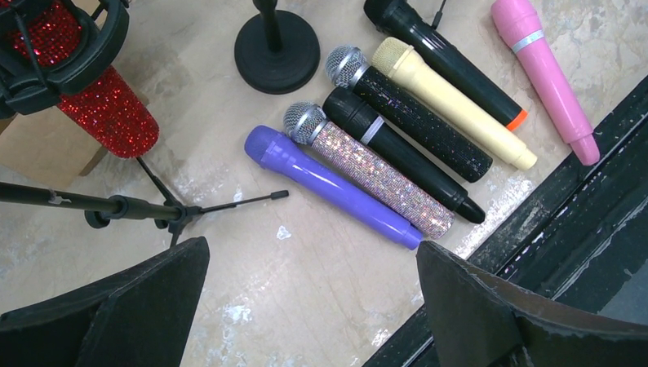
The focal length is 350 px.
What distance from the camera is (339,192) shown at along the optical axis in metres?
0.406

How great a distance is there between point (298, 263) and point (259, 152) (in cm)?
14.1

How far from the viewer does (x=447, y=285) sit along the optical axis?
109 mm

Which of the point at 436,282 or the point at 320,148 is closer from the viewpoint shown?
the point at 436,282

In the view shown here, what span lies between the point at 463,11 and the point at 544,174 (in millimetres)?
239

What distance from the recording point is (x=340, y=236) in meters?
0.432

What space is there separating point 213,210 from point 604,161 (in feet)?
1.617

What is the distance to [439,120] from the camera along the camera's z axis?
0.415 meters

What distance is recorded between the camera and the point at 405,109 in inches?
16.25

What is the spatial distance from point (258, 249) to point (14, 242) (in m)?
0.300

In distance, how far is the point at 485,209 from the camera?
0.435 m

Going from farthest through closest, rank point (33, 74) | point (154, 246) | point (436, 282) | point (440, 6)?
1. point (440, 6)
2. point (154, 246)
3. point (33, 74)
4. point (436, 282)

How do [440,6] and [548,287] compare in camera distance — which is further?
[440,6]

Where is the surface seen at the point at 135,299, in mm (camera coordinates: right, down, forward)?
(-49, 30, 92)

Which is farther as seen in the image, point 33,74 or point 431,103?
point 431,103

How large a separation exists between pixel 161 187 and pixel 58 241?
0.150m

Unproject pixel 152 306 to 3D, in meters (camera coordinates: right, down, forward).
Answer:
(-0.049, 0.035, 0.100)

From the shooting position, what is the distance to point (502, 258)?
0.429 meters

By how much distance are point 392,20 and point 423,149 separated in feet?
0.527

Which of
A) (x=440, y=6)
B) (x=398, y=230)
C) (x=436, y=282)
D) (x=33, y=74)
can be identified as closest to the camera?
(x=436, y=282)

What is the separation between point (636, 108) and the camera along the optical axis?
448mm

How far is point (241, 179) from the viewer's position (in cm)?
44.1

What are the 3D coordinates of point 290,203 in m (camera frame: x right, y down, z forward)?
(-0.041, 0.025, 0.437)
